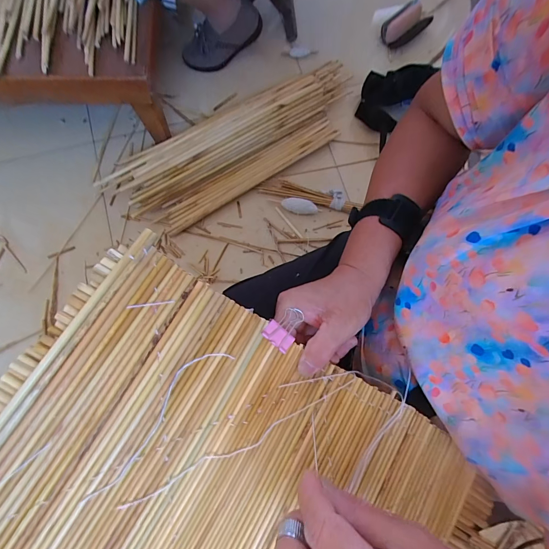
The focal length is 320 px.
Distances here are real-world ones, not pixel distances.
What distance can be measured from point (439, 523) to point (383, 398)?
0.374 feet

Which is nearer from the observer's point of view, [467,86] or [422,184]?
[467,86]

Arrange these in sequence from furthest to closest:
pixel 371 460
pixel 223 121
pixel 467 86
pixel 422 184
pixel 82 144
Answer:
1. pixel 82 144
2. pixel 223 121
3. pixel 422 184
4. pixel 371 460
5. pixel 467 86

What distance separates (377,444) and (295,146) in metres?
0.750

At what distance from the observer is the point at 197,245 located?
77.6 centimetres

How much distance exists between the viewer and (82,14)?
0.588 m

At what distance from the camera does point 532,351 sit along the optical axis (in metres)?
0.205

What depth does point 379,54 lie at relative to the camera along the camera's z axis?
1.049 meters

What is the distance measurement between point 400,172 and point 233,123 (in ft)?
1.846

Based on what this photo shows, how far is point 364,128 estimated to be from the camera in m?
0.892

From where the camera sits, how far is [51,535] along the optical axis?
0.664 feet

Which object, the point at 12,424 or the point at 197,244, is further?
the point at 197,244

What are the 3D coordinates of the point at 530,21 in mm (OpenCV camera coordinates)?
(146, -144, 191)

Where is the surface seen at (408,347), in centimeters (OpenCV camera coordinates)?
(12.1, 6.7, 29.0)

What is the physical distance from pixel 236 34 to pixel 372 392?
94.3cm

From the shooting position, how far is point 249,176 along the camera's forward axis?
804mm

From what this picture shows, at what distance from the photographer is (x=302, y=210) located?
802mm

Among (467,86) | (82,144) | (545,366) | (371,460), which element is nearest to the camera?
(545,366)

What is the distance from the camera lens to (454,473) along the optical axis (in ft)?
0.895

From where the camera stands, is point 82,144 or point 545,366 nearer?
point 545,366

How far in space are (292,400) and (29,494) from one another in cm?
19.0

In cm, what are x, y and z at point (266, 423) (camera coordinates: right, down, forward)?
(-0.6, 11.7, 24.6)

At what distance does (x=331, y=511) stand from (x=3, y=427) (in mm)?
214
